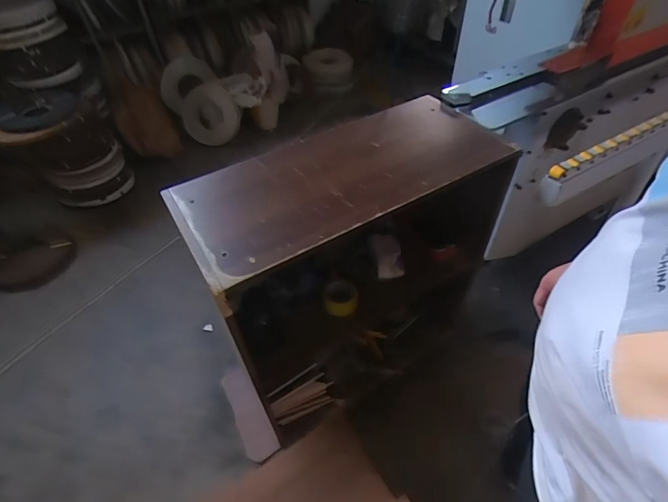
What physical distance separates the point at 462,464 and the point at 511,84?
4.237 ft

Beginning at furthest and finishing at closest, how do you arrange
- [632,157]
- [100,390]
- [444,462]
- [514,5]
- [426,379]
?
[100,390] → [426,379] → [444,462] → [514,5] → [632,157]

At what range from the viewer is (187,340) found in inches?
73.16

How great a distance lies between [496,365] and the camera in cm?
150.7

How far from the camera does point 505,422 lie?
4.549 ft

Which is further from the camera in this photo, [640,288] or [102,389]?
[102,389]

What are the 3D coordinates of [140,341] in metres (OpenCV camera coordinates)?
(-0.945, 0.441, 1.923)

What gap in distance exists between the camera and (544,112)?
1247mm

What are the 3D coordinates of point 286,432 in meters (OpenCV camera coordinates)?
(-0.165, 0.631, 1.368)

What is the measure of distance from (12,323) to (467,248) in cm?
214.1

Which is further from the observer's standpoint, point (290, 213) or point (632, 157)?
point (632, 157)

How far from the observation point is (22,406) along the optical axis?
154.7 centimetres

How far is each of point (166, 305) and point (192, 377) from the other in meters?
0.47

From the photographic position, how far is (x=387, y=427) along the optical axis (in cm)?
140.9

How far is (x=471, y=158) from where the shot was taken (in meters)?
1.01

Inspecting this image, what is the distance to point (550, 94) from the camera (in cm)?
130.9

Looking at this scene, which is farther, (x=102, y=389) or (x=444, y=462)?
(x=102, y=389)

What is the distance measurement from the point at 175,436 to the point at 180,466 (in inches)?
4.28

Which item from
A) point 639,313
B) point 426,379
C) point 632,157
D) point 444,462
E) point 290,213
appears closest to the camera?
point 639,313

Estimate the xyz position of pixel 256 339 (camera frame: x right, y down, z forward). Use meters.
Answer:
(-0.223, 0.255, 1.133)

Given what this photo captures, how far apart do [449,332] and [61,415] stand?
1605 mm

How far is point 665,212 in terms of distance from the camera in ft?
0.86

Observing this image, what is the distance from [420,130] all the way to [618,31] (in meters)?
0.74
